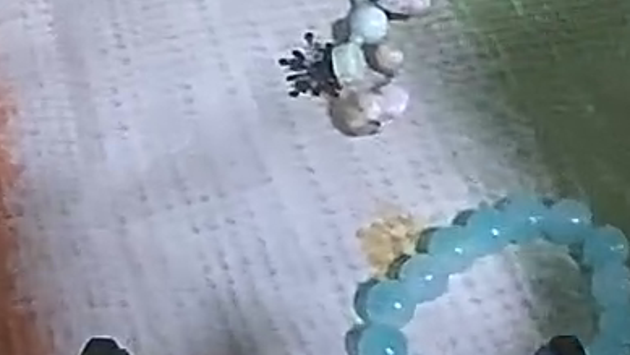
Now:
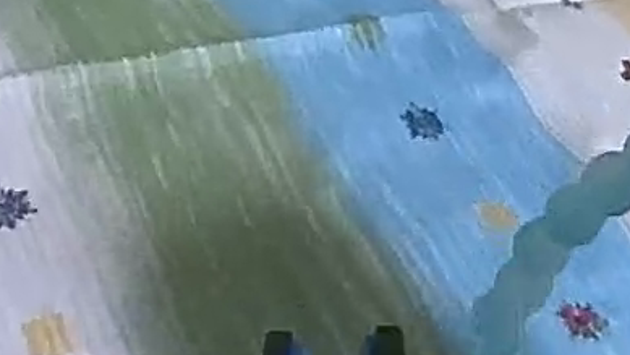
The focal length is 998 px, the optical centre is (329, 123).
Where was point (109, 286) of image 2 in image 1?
[472, 168]
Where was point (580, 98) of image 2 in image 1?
out of view
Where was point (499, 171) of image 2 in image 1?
out of view
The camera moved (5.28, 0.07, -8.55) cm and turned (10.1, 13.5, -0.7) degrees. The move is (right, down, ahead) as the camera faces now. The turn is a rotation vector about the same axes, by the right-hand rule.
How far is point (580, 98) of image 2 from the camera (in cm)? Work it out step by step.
Match in image 1: out of view, so can't triangulate
Estimated depth: about 49.4 cm
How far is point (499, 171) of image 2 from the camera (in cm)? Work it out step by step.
Match in image 1: out of view, so can't triangulate
Estimated depth: about 44.0 cm
